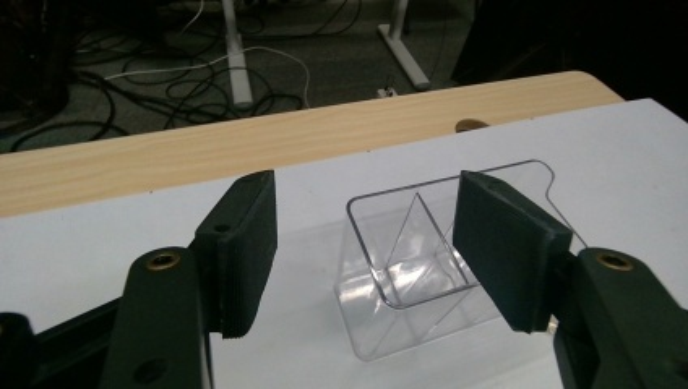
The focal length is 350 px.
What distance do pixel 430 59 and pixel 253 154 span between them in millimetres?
1451

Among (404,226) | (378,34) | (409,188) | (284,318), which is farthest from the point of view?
(378,34)

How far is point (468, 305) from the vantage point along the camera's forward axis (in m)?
0.25

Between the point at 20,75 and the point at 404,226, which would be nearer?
the point at 404,226

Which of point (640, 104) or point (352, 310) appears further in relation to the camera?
point (640, 104)

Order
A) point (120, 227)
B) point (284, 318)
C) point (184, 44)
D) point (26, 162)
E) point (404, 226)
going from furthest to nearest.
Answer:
1. point (184, 44)
2. point (26, 162)
3. point (120, 227)
4. point (284, 318)
5. point (404, 226)

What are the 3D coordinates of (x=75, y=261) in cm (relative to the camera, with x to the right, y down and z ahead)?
(-19.7, 4.9, 25.6)

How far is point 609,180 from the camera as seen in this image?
1.143 ft

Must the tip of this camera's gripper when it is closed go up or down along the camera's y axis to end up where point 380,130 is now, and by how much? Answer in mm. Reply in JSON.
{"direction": "up", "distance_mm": 79}

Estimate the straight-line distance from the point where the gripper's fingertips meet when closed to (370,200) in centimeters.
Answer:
7.1

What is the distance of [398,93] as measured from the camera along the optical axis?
1.45 m

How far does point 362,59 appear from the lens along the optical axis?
158.0cm

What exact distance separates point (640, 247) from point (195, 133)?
0.43 meters

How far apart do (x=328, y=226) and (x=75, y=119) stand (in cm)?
139.3

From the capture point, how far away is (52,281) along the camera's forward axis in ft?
0.81

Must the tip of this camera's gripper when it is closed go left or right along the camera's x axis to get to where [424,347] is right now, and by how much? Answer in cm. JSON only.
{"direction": "right", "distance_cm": 4.5}

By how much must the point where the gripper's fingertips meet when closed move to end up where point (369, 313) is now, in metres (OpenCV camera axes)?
(0.008, 0.077, 0.136)

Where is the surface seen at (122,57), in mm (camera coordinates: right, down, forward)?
(-940, -584, 1482)

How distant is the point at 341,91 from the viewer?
142.4 cm

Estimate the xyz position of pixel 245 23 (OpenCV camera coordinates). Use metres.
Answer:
(-0.472, -0.824, 1.683)

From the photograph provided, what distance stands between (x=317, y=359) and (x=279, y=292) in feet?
0.17

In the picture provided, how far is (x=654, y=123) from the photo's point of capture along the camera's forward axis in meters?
0.41

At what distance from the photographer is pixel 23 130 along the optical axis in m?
1.21

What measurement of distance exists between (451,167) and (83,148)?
36.4 cm

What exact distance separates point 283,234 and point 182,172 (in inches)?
5.15

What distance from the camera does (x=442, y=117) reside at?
0.41 meters

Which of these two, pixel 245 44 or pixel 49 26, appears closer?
pixel 49 26
